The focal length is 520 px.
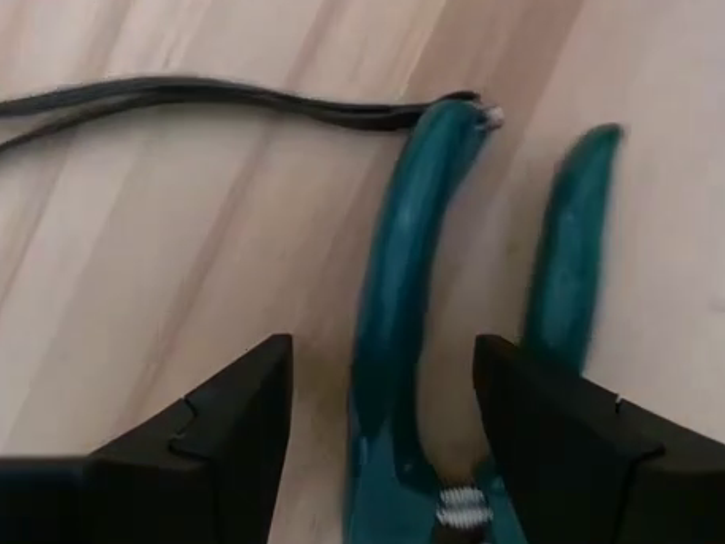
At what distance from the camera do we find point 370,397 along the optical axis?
0.10 m

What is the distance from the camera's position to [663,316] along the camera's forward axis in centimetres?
12.0

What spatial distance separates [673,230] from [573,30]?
0.165ft

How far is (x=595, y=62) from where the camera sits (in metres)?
0.12

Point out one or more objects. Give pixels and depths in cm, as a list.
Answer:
- shears (419, 300): 9.8 cm

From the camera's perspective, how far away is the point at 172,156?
10.7cm

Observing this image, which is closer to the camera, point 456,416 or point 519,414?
point 519,414

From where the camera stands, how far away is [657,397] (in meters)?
0.12

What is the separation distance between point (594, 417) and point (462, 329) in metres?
0.05

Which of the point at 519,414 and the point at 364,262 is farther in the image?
the point at 364,262

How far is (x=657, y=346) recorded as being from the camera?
0.392 feet

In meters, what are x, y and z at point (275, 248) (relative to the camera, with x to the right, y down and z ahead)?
(-0.019, -0.005, 0.110)

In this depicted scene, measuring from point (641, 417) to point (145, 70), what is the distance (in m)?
0.11

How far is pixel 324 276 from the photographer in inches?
4.38

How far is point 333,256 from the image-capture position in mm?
111

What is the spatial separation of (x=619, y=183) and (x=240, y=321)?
0.294ft

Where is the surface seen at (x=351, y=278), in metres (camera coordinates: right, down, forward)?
(-0.003, 0.001, 0.112)
